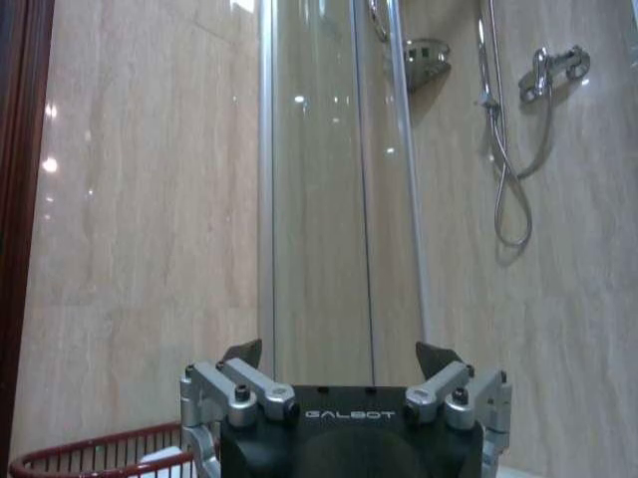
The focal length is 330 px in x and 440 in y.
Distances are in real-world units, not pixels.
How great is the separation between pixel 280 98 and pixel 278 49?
138 mm

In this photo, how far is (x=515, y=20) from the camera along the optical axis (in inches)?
52.94

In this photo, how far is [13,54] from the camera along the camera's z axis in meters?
0.670

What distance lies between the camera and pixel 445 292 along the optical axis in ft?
4.677

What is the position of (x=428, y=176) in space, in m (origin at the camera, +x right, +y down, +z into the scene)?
(0.495, -0.236, 1.563)

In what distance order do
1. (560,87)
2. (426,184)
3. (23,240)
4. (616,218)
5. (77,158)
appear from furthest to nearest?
(426,184) > (560,87) > (616,218) > (77,158) > (23,240)

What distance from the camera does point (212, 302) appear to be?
869 millimetres

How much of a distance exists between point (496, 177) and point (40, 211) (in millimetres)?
1462

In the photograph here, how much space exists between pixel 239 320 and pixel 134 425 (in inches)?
12.00

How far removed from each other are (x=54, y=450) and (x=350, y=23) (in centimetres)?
93.1

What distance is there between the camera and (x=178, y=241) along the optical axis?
0.835 m

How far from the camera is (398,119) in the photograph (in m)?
0.701

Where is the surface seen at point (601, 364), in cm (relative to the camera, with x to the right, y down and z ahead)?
(86.8, 29.1, 101.8)

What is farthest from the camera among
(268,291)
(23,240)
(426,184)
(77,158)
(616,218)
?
(426,184)

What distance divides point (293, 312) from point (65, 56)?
2.291 feet

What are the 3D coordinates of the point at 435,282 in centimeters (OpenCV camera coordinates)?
(49.4, 13.6, 146.1)

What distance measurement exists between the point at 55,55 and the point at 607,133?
1.590 metres

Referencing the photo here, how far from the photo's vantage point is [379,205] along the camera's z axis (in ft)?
2.282

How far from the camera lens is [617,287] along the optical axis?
101.6 centimetres

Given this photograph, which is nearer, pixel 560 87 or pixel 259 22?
pixel 259 22

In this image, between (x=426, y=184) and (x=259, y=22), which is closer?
(x=259, y=22)

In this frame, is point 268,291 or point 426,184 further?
point 426,184

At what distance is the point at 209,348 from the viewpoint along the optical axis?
2.772ft
